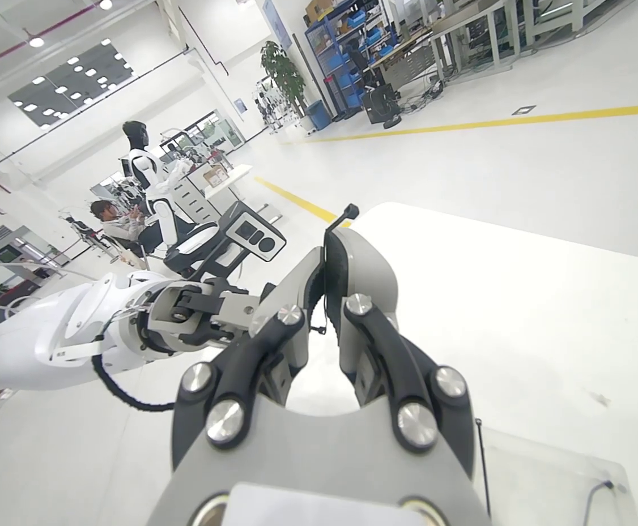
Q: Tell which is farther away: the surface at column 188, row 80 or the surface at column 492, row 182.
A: surface at column 188, row 80
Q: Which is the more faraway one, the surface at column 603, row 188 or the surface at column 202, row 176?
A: surface at column 202, row 176
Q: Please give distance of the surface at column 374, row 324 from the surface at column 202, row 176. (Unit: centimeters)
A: 338
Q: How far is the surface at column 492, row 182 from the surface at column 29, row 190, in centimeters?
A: 724
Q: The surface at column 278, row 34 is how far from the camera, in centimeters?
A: 413
